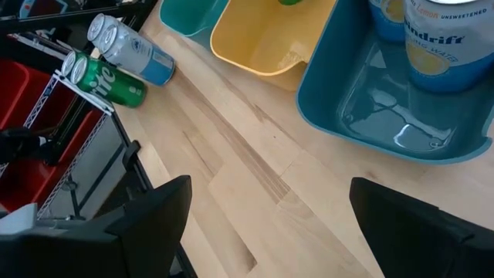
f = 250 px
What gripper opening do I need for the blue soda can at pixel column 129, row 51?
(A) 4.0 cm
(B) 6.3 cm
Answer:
B
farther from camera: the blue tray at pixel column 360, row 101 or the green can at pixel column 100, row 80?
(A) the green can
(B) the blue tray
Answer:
A
